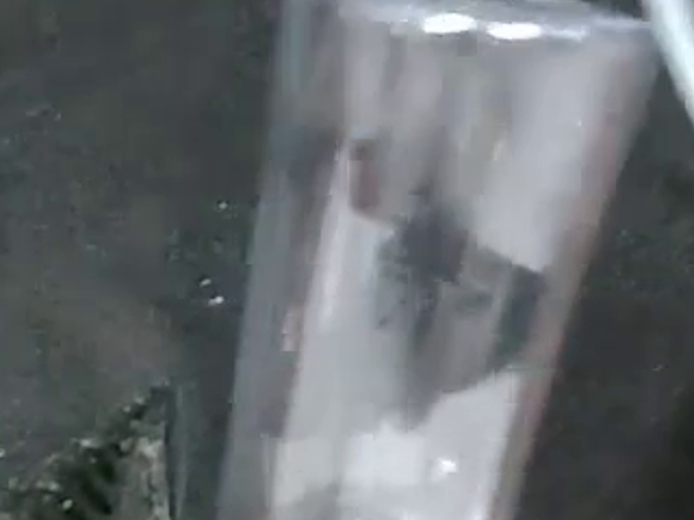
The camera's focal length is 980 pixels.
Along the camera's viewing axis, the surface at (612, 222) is 14.7 centimeters out.
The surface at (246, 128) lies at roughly 13.4 centimeters from the camera.
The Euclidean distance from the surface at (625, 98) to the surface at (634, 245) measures 2.2 centimeters.
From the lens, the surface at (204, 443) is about 14.9 centimeters away.
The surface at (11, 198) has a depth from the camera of 13.2 centimeters.
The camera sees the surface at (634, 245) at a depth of 14.9 centimeters.
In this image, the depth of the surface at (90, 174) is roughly 13.3 centimeters.
